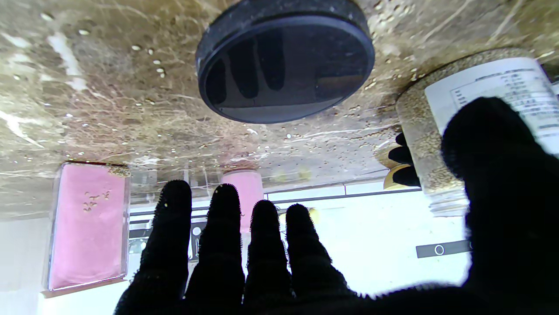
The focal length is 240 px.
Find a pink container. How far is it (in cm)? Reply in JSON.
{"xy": [88, 259], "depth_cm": 20.6}
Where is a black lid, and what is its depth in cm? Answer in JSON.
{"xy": [286, 51], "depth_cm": 9.9}
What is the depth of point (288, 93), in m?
0.130
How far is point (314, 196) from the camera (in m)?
0.691
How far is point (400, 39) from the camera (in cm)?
12.1
